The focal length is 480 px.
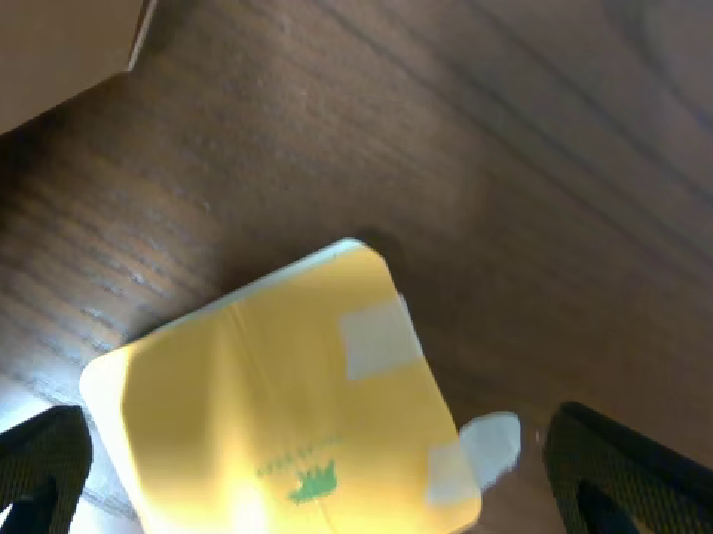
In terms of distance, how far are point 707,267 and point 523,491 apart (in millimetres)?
97

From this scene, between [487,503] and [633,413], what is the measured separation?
0.057m

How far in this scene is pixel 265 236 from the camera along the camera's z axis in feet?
0.448

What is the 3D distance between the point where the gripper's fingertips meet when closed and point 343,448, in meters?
0.032

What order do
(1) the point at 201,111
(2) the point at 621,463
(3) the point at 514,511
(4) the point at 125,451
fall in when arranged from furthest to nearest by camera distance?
(3) the point at 514,511, (1) the point at 201,111, (4) the point at 125,451, (2) the point at 621,463

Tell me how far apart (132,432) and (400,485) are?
6.9cm

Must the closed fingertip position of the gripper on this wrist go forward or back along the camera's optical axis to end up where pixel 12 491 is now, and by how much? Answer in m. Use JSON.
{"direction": "back", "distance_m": 0.027}

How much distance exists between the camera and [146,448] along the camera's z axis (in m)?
0.112

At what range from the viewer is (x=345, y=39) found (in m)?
0.142

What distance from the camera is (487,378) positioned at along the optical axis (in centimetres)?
15.2

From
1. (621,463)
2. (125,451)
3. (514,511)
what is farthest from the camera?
(514,511)

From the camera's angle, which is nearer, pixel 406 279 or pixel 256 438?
pixel 256 438

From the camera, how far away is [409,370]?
0.420 ft

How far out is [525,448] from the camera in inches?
6.10

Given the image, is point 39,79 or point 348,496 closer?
point 39,79

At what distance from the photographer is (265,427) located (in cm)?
11.9

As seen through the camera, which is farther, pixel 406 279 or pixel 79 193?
pixel 406 279

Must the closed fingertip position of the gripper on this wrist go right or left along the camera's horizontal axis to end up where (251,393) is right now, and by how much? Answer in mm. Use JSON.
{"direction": "left", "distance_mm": 17}

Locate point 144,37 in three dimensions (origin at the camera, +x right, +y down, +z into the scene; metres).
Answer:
(-0.059, -0.064, 0.128)

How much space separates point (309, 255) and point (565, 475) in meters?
0.081

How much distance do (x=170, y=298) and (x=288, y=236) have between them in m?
0.038

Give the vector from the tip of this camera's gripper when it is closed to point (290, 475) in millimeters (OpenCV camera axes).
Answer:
(-8, 18, 26)

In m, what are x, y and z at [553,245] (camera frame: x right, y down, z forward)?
(0.062, -0.007, 0.158)

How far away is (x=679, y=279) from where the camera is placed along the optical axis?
16.9cm

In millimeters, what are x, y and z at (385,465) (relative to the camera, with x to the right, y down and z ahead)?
(7, 51, 126)

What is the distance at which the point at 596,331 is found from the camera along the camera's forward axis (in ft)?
0.530

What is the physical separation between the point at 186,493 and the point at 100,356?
0.043 m
